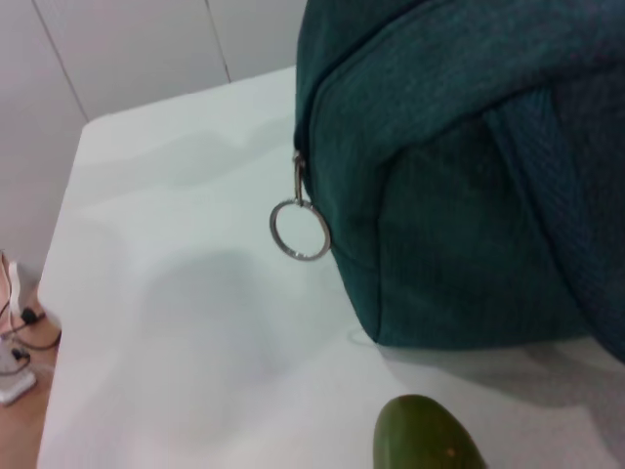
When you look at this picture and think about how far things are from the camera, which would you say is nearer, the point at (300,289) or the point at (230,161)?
The point at (300,289)
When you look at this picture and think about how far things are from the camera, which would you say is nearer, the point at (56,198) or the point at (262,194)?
The point at (262,194)
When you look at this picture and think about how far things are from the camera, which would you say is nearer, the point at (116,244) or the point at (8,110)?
The point at (116,244)
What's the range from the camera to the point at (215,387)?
~0.310 m
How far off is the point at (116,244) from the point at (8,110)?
~1.289 m
